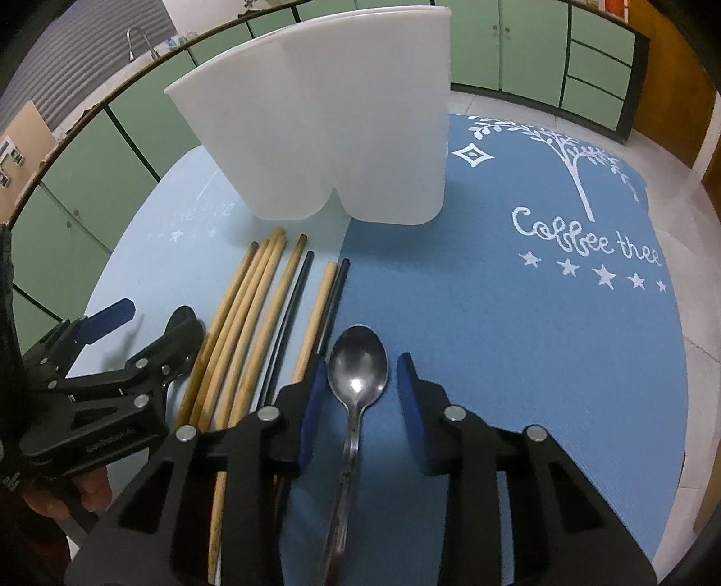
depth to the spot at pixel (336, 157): 137mm
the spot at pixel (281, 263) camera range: 173mm
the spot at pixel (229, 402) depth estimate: 132mm
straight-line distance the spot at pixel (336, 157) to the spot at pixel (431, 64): 75mm
